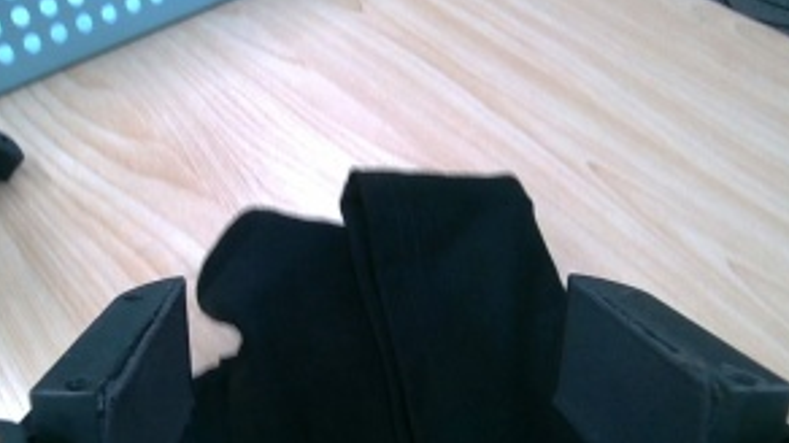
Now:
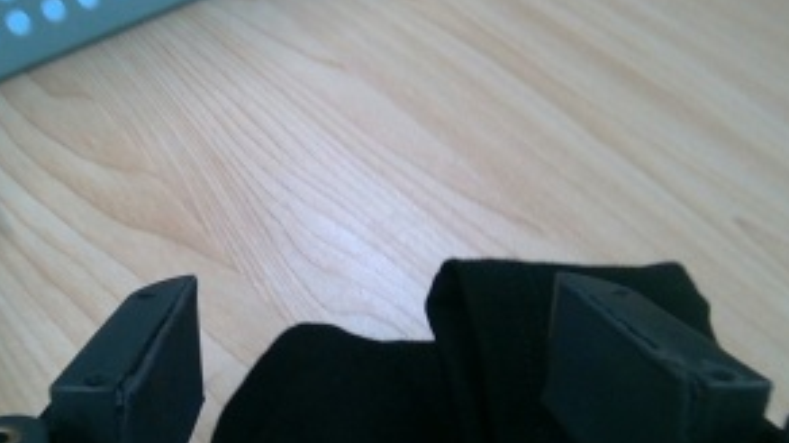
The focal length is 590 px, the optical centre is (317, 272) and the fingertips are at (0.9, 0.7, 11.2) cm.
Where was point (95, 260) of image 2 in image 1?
[117, 197]
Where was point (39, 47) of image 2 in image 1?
[72, 51]
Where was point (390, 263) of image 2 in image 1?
[330, 195]
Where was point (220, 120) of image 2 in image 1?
[208, 102]
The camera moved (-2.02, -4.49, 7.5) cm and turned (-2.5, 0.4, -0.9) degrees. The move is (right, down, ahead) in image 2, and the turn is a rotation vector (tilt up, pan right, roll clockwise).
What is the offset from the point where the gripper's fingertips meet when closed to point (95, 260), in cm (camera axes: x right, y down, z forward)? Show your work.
In image 1: (117, 197)
Lens distortion: small
Corrected for the turn = (117, 197) rotated by (2.5, -0.4, 0.9) degrees = (112, 167)
Disparity in y = 167 - 260 = -93 px
Pixels from centre = 167 - 272 = -105 px
Depth = (focal length · move down - pixels from centre · move ahead) / disparity = (590 · (-4.49) - (-105) · 7.5) / (-93) = (-2649.1 - (-787.5)) / (-93) = -1861.6 / (-93) = 20.0 cm
Right of the camera = (x - centre x) · depth / focal length = (95 - 317) · 20.0 / 590 = -7.5 cm
Down from the camera = (y - centre y) · depth / focal length = (260 - 272) · 20.0 / 590 = -0.4 cm
Offset = (right, down, depth) - fingertips = (-7.5, -0.4, 20.0) - (0.9, 0.7, 11.2) = (-8.4, -1.1, 8.8) cm
Would the fingertips close on that exact spot? no
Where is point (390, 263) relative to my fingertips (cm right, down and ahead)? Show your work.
In image 1: (330, 195)
Lens distortion: small
Corrected for the turn = (330, 195) rotated by (2.5, -0.4, 0.9) degrees = (327, 169)
Disparity in y = 169 - 263 = -94 px
Pixels from centre = 169 - 272 = -103 px
Depth = (focal length · move down - pixels from centre · move ahead) / disparity = (590 · (-4.49) - (-103) · 7.5) / (-94) = (-2649.1 - (-772.5)) / (-94) = -1876.6 / (-94) = 20.0 cm
Right of the camera = (x - centre x) · depth / focal length = (390 - 317) · 20.0 / 590 = 2.5 cm
Down from the camera = (y - centre y) · depth / focal length = (263 - 272) · 20.0 / 590 = -0.3 cm
Offset = (right, down, depth) - fingertips = (2.5, -0.3, 20.0) - (0.9, 0.7, 11.2) = (1.6, -1.0, 8.8) cm
Would the fingertips close on that exact spot? no
